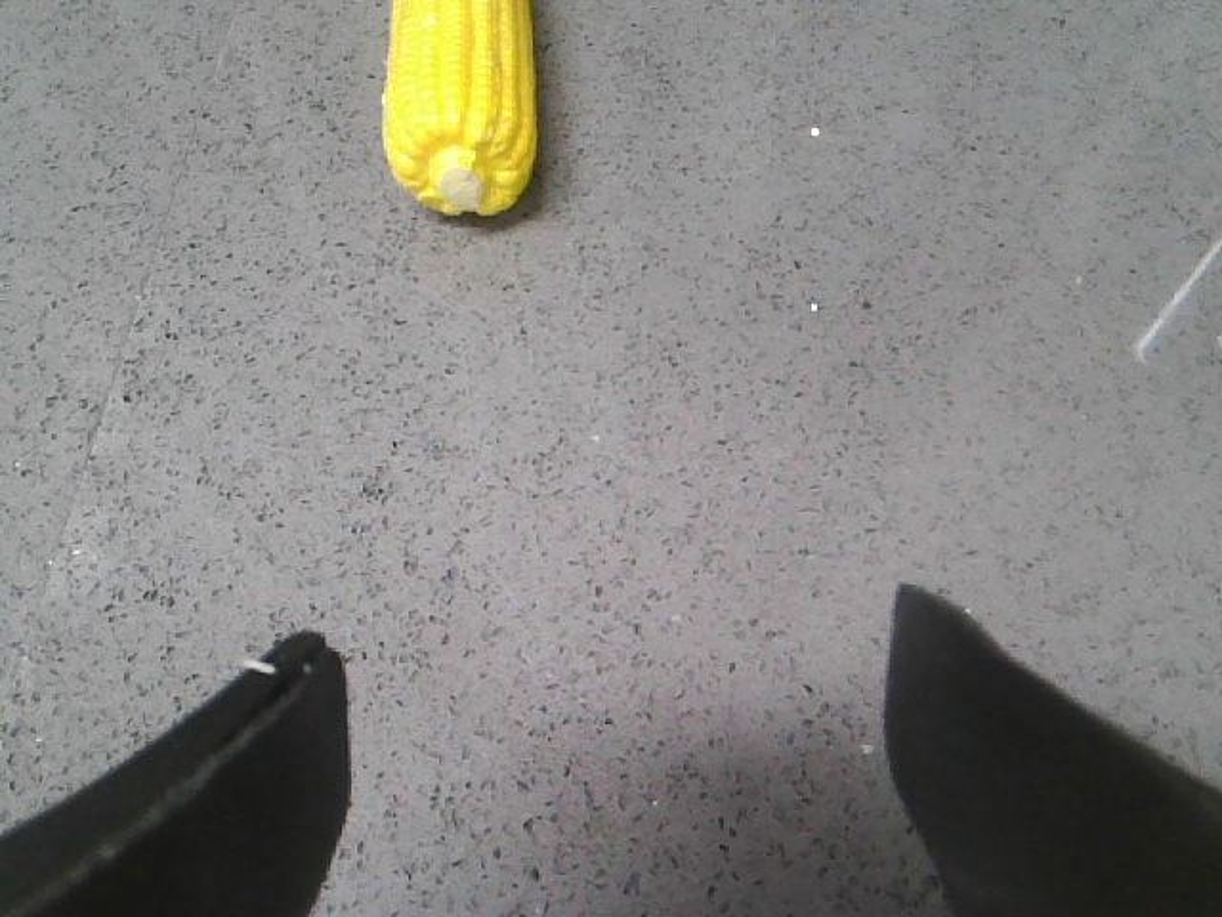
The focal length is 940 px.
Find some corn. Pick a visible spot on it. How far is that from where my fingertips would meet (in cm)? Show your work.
Where the fingertips would meet: pixel (629, 694), depth ≈ 11.7 cm
Corn: pixel (461, 132), depth ≈ 29.2 cm
Forward = object depth − fingertip depth = 29.2 − 11.7 = 17.5 cm
Right of the fingertips ≈ -4.7 cm
Down from the fingertips ≈ -12.6 cm
Total distance = √(forward² + right² + down²) = √(17.5² + (-4.7)² + (-12.6)²) = 22.1 cm
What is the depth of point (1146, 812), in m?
0.072
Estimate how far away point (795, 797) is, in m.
0.233
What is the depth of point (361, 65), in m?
0.366
